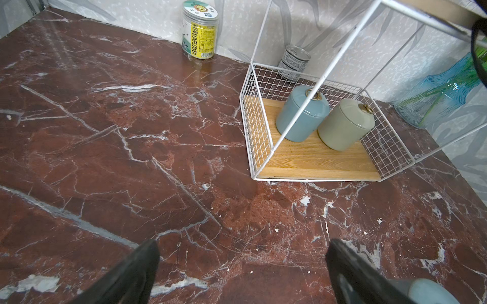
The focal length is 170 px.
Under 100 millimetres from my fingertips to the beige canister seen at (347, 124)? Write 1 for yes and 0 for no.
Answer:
0
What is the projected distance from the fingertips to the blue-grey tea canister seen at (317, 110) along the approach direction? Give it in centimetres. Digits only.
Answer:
21.9
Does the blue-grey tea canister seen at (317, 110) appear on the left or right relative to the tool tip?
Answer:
right
